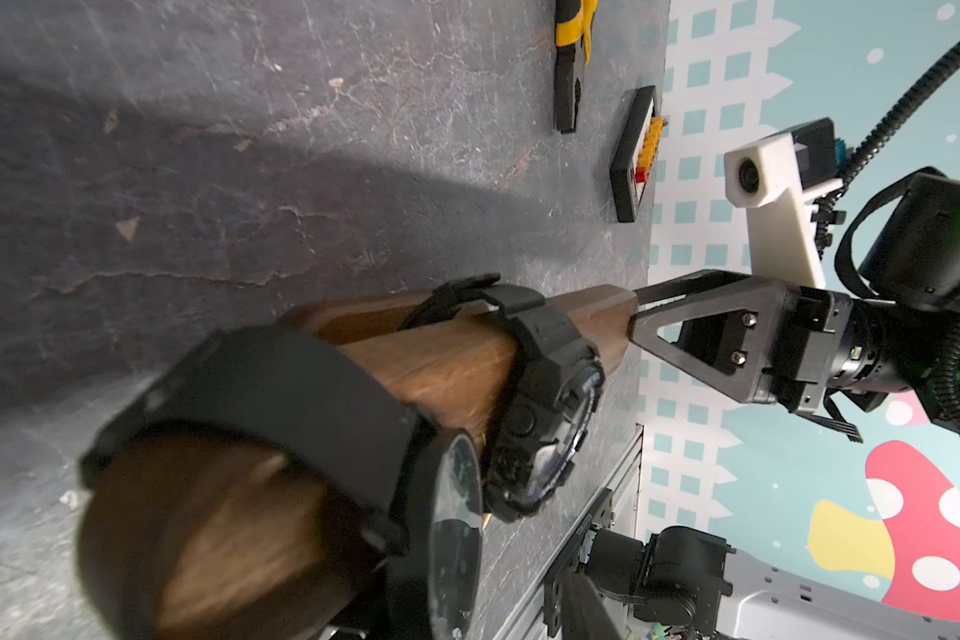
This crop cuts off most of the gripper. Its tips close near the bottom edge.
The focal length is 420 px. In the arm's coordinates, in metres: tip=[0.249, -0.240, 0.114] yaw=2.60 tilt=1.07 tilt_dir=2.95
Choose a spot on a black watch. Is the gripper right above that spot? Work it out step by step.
Black watch: pixel (538, 434)
Spot straight below the gripper: (239, 497)
Gap right in the image ≈ 0.026 m
Gap up in the image ≈ 0.029 m
Image right, in the arm's axes = (cos(yaw), sin(yaw)) = (cos(2.60), sin(2.60)) = (-0.857, 0.516)
Image up, in the arm's axes = (-sin(yaw), cos(yaw)) = (-0.516, -0.857)
Move = gap right · image right + gap up · image up = 0.026 · (-0.857, 0.516) + 0.029 · (-0.516, -0.857) = (-0.037, -0.011) m
Target = tip + move = (0.249, -0.240) + (-0.037, -0.011) = (0.212, -0.251) m
Length of the move = √((-0.037)² + (-0.011)²) = 0.039 m
Lined up (within 0.02 m)? 0.039 ≥ 0.02, so no
